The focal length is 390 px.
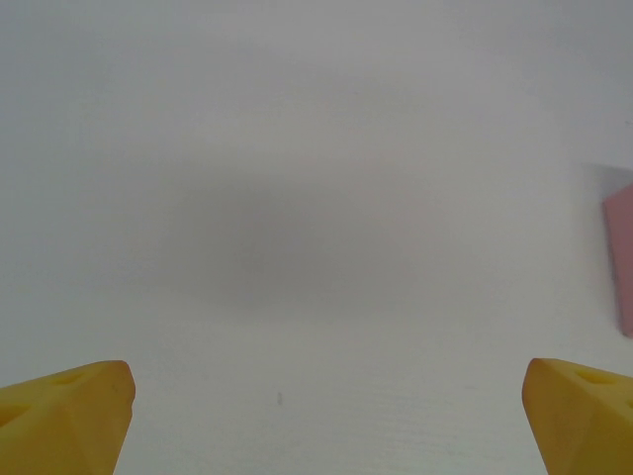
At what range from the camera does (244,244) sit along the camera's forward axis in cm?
25.4

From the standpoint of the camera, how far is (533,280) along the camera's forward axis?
266 millimetres

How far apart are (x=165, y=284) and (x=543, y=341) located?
0.244m

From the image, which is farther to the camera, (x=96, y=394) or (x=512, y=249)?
(x=512, y=249)

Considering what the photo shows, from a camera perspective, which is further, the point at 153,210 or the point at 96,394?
the point at 153,210

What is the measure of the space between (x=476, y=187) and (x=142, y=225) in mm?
238

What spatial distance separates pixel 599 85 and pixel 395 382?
0.325 m

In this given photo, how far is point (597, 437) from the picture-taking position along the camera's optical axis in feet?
0.228

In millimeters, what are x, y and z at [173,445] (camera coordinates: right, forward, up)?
(-75, 207, -112)

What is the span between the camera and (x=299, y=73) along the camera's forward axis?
313 mm

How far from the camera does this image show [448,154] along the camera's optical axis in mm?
298

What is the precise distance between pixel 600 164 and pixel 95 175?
1.260ft

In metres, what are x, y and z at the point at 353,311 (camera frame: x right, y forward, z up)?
(0.025, 0.245, -0.046)

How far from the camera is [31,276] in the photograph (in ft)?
0.762

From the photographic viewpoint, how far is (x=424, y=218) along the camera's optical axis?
0.903 ft

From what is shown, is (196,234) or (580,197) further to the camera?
(580,197)

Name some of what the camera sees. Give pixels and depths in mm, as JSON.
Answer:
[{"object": "matte white worktop", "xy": [297, 197], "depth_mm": 271}]

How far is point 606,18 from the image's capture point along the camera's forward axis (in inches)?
14.97
